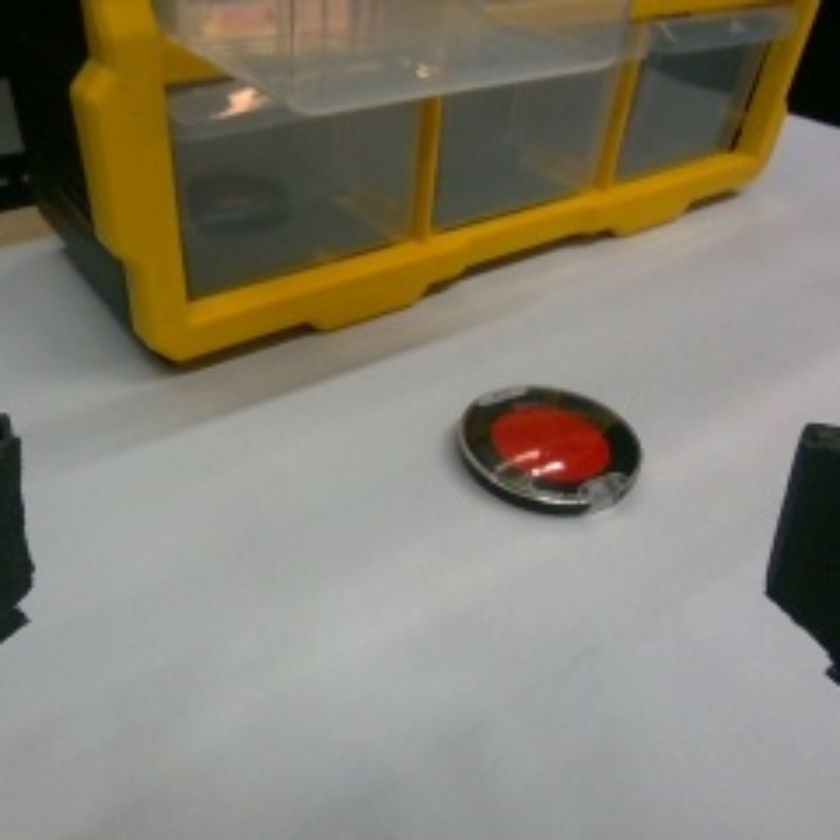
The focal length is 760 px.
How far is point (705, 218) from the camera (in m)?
0.435
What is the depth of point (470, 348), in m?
0.323
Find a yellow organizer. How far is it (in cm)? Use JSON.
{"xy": [421, 134], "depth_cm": 31.6}
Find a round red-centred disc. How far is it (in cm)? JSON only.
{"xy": [551, 446], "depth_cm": 26.1}
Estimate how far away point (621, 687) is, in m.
0.197
